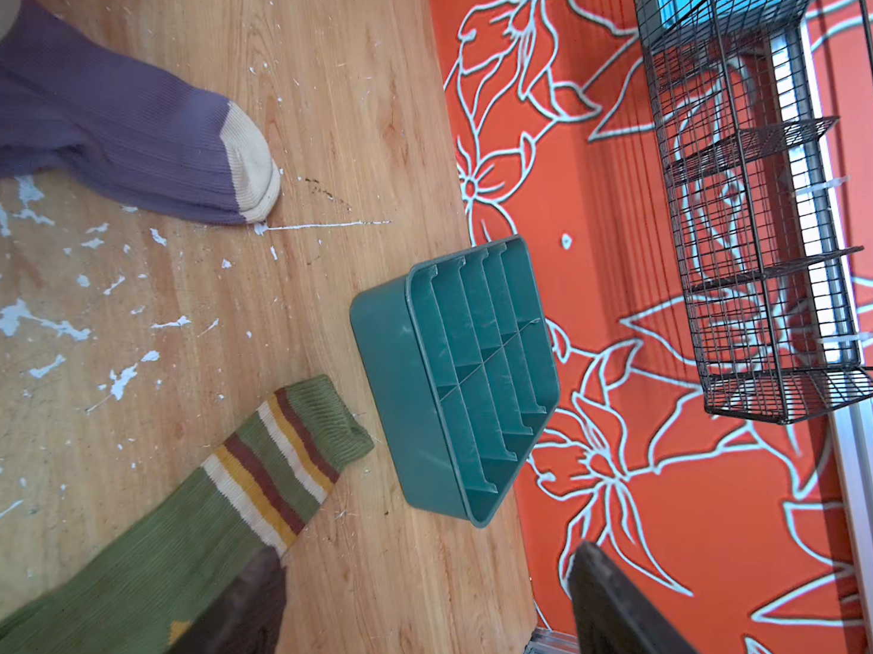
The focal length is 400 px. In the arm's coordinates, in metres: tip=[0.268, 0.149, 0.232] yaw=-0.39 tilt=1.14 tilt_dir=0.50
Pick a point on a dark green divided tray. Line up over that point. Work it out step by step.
Dark green divided tray: pixel (428, 379)
Spot straight below the gripper: (96, 516)
Gap right in the picture ~ 0.188 m
Gap up in the picture ~ 0.092 m
Picture right, in the arm's axes = (cos(yaw), sin(yaw)) = (cos(-0.39), sin(-0.39)) = (0.925, -0.380)
Picture up, in the arm's axes = (-sin(yaw), cos(yaw)) = (0.380, 0.925)
Move = gap right * picture right + gap up * picture up = 0.188 * (0.925, -0.380) + 0.092 * (0.380, 0.925) = (0.209, 0.014) m
Goal = tip + move = (0.268, 0.149) + (0.209, 0.014) = (0.477, 0.163) m
Distance to move = sqrt(0.209**2 + 0.014**2) = 0.209 m
Lined up to begin with (within 0.02 m)? 0.209 >= 0.02, so no
